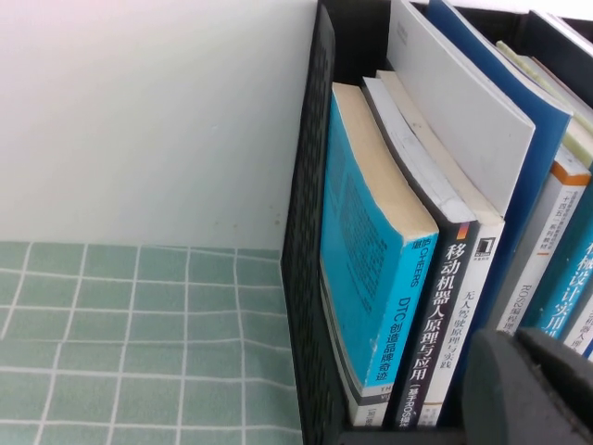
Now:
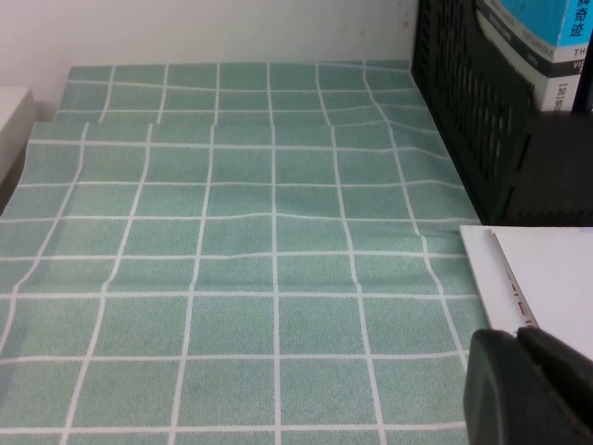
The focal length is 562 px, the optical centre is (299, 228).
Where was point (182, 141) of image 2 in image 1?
[24, 360]
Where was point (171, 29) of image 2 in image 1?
[39, 212]
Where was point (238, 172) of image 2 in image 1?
[77, 407]
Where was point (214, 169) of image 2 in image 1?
[53, 397]
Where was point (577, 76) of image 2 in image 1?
[385, 403]
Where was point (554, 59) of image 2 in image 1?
[362, 394]
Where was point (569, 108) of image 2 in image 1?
[379, 424]
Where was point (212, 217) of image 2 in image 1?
out of view
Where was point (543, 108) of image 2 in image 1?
[355, 424]
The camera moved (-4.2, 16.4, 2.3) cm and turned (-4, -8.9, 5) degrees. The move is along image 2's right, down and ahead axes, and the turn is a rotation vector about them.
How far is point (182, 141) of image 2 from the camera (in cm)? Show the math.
Same point in image 1: (24, 360)
Lens distortion: small
Corrected for the turn = (24, 360) rotated by (4, 8.9, -5) degrees = (138, 331)
Shift in y = 331 − 141 = 190 px
Pixels from centre = 331 − 228 = 103 px
Depth = (focal length × move down − pixels from centre × move ahead) ÷ shift = (562 × 16.4 − 103 × 2.3) ÷ 190 = (9216.8 − 236.9) ÷ 190 = 8979.9 ÷ 190 = 47.3 cm
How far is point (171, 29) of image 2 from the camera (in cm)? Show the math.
Same point in image 1: (39, 212)
Lens distortion: small
Corrected for the turn = (39, 212) rotated by (4, 8.9, -5) degrees = (136, 192)
Shift in y = 192 − 29 = 163 px
Pixels from centre = 192 − 228 = -36 px
Depth = (focal length × move down − pixels from centre × move ahead) ÷ shift = (562 × 16.4 − (-36) × 2.3) ÷ 163 = (9216.8 − (-82.8)) ÷ 163 = 9299.6 ÷ 163 = 57.1 cm
